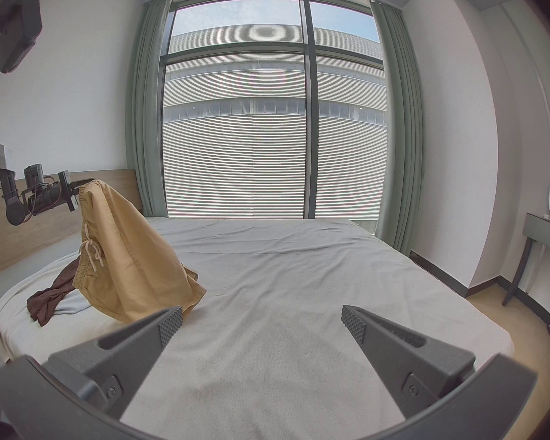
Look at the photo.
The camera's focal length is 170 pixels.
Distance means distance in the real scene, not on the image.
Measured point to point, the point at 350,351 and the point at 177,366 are 39 cm apart.
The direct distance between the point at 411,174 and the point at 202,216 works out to 202 cm.
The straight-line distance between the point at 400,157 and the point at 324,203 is 82 cm.
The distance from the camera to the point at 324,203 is 153 cm.
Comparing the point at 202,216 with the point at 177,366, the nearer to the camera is the point at 177,366.
